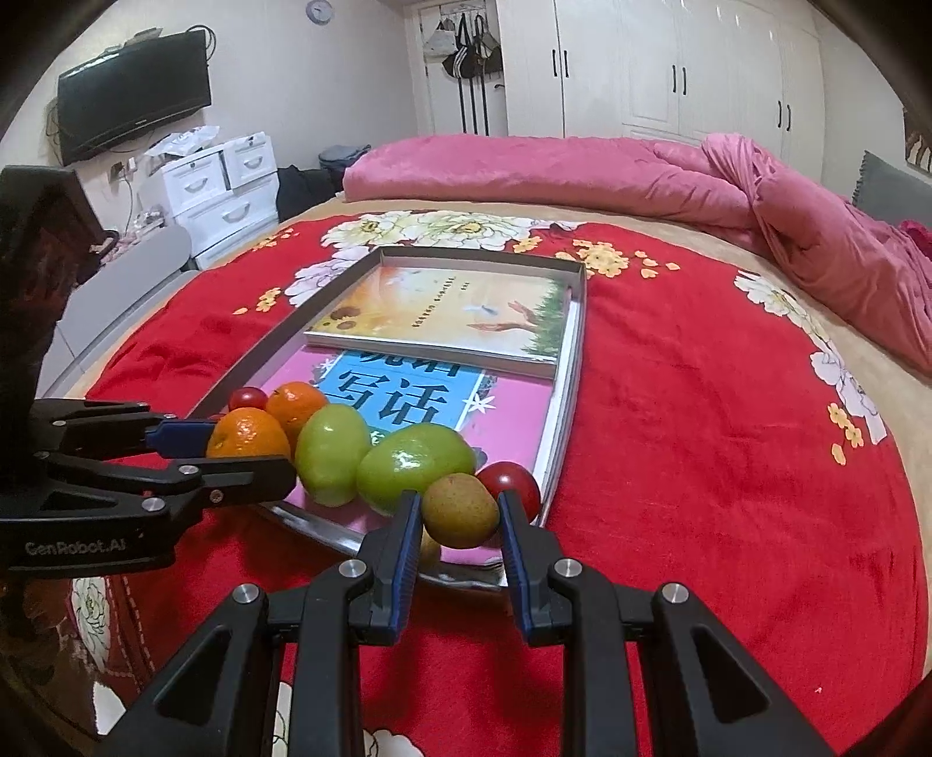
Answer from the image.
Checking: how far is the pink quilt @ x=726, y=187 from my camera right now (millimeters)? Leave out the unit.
452
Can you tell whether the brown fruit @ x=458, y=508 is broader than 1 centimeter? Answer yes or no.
Yes.
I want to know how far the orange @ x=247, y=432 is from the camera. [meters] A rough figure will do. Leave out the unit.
0.13
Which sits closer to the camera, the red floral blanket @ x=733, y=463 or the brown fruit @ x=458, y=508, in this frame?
brown fruit
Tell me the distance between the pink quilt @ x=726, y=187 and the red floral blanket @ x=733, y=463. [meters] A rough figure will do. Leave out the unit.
0.65
